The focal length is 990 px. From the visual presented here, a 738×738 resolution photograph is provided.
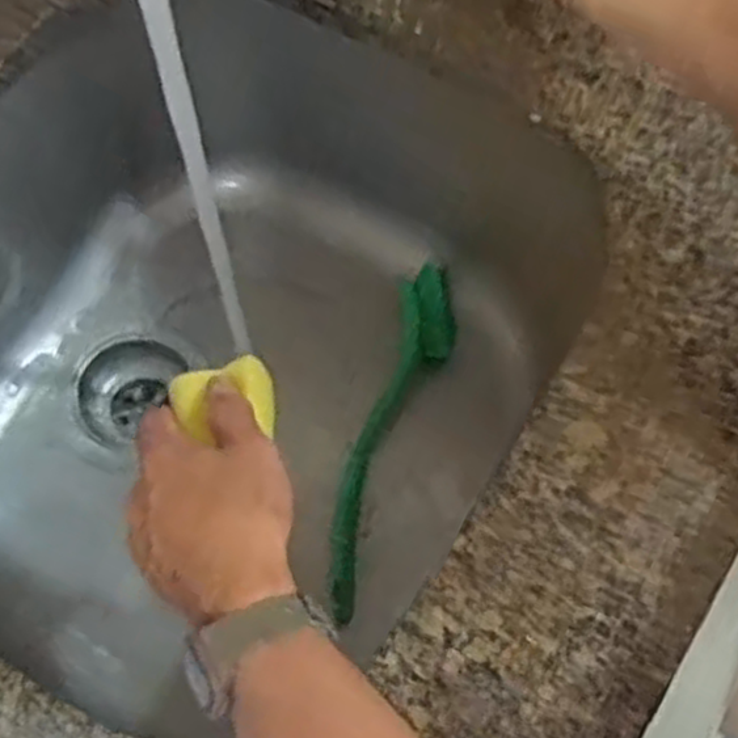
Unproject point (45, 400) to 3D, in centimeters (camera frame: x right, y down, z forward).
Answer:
(-23.0, 2.3, 69.3)

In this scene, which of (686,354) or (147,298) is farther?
(147,298)

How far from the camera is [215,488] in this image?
423 millimetres

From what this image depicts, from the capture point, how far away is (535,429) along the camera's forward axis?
1.497ft

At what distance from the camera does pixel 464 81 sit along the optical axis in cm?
54.9

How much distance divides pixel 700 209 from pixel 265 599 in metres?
0.289

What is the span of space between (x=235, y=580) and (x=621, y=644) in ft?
0.549

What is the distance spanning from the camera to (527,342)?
26.97 inches

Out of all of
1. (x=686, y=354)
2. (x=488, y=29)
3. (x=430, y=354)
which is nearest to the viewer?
(x=686, y=354)

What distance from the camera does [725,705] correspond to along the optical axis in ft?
4.092

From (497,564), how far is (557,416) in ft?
0.246

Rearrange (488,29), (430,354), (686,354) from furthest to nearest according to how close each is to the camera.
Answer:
1. (430,354)
2. (488,29)
3. (686,354)

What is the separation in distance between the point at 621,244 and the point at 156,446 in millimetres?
243

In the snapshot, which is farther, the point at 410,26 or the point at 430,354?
the point at 430,354

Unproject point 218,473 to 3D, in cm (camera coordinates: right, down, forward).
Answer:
(-6.6, 4.7, 42.8)

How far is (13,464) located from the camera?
2.168 feet

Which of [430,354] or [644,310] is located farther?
[430,354]

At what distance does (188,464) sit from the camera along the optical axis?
1.419 feet

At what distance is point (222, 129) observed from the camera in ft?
2.311

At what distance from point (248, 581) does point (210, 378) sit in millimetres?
122

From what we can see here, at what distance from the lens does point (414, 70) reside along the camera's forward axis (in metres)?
0.557

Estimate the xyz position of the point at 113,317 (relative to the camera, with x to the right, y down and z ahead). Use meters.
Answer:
(-0.185, -0.035, 0.718)

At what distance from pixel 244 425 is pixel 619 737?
21.5 cm
